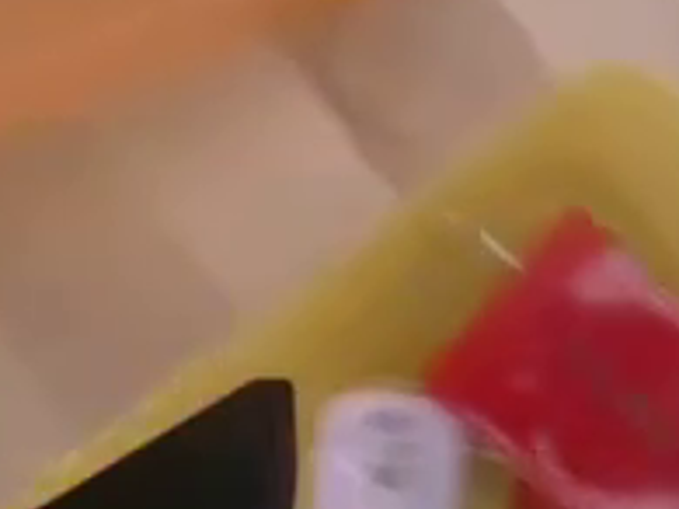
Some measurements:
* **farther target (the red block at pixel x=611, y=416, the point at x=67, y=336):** The point at x=67, y=336.
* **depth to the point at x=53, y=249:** 10.7 inches.
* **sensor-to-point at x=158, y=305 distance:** 10.6 inches.
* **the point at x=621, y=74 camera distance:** 10.4 inches.
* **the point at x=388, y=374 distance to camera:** 10.5 inches.
